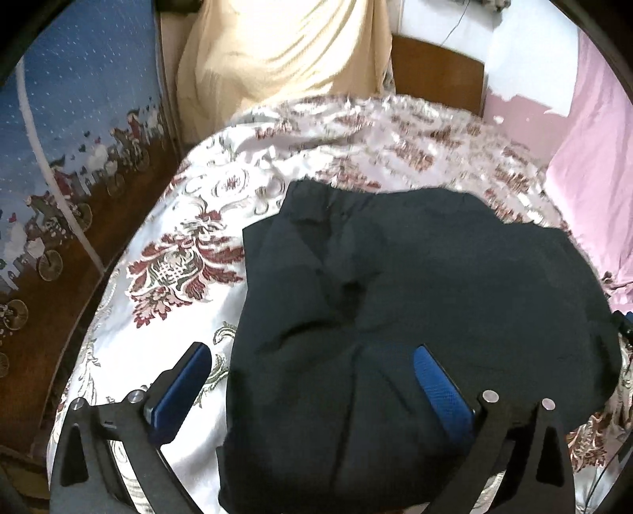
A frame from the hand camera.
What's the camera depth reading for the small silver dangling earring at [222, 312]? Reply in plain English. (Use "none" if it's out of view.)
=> none
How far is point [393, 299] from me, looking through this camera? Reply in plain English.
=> Maybe 167 mm.
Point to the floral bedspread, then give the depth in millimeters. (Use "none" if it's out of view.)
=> [190, 253], 255 mm
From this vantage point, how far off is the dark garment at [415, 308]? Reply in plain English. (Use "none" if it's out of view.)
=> The camera is 158 mm from the dark garment at [415, 308].
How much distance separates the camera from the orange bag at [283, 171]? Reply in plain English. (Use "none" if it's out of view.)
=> none
